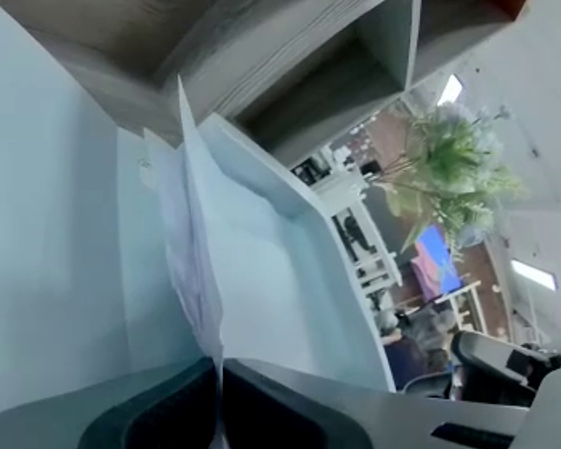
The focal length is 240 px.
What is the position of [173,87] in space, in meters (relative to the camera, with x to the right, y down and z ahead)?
(-0.114, -0.162, 0.242)

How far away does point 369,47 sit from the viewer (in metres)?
0.388

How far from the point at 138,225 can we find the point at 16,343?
97mm

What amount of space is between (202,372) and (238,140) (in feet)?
0.598

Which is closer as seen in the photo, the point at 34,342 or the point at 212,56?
the point at 34,342

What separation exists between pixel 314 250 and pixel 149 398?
260 millimetres

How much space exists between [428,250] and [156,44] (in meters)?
5.122

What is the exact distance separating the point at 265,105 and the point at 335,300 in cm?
38.2

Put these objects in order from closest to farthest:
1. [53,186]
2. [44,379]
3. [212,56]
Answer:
1. [44,379]
2. [53,186]
3. [212,56]

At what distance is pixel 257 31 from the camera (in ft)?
0.670

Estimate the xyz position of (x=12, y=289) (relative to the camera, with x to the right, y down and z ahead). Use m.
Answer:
(-0.102, 0.025, 0.055)

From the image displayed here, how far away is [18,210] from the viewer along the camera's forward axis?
68 millimetres

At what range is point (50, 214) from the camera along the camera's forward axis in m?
0.083

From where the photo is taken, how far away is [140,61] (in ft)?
0.733

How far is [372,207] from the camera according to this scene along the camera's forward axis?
7.658ft

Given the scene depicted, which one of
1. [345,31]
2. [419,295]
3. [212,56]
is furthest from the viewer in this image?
[419,295]

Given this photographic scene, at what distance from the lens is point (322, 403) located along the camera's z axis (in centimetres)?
6.9

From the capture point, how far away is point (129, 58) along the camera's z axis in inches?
8.30

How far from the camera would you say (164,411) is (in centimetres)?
5.9

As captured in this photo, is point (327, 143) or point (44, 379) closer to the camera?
point (44, 379)

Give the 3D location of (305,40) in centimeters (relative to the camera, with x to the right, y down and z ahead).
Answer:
(3.0, -16.0, 19.3)

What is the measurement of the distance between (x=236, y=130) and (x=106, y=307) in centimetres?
17.7

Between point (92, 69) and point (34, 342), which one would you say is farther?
point (92, 69)
